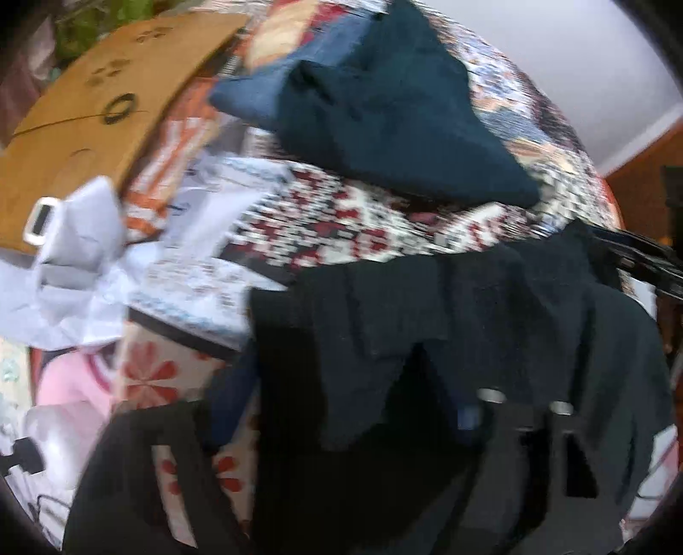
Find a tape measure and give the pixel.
Not found.

